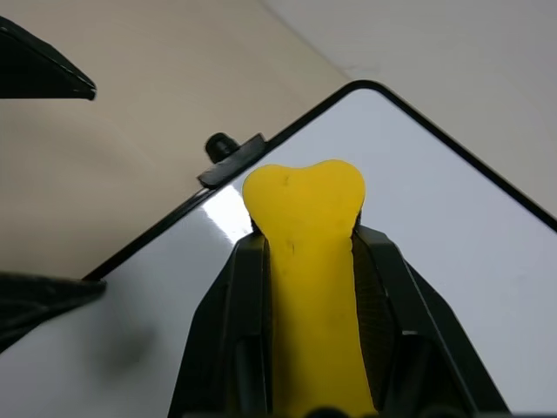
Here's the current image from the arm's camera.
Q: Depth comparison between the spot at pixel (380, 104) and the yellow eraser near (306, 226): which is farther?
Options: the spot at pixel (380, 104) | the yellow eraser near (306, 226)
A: the spot at pixel (380, 104)
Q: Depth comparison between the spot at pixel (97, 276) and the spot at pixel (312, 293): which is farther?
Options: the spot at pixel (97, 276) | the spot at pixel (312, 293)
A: the spot at pixel (97, 276)
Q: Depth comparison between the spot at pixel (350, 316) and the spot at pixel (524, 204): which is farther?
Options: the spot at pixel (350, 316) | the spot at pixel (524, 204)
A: the spot at pixel (524, 204)
